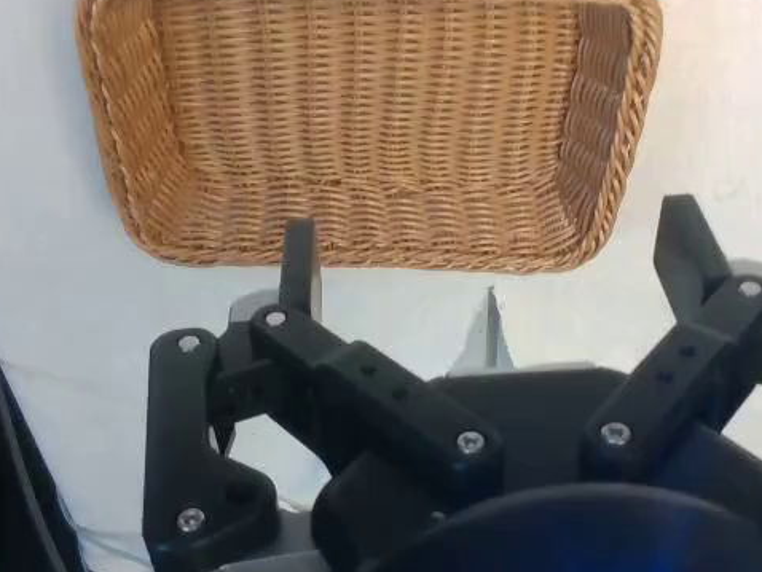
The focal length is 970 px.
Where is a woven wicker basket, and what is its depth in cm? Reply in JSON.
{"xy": [447, 113], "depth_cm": 59.0}
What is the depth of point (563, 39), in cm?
55.7
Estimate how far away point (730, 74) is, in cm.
58.6
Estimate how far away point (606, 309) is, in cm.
72.0
